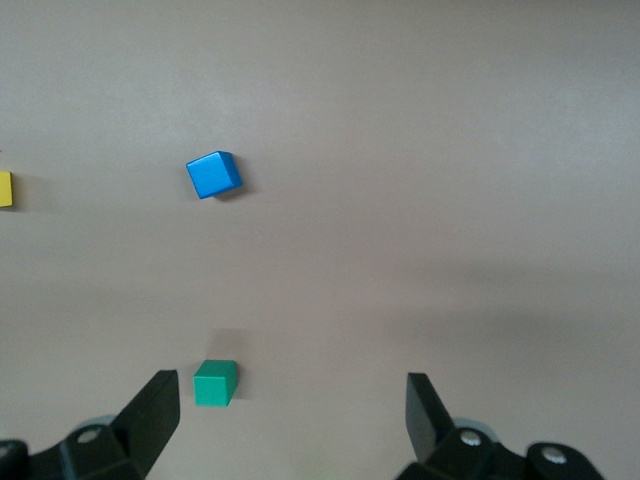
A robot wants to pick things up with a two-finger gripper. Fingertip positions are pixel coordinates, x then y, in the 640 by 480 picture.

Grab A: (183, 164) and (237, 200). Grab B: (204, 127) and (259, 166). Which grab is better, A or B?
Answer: A

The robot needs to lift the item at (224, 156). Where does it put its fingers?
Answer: [[185, 174], [248, 175]]

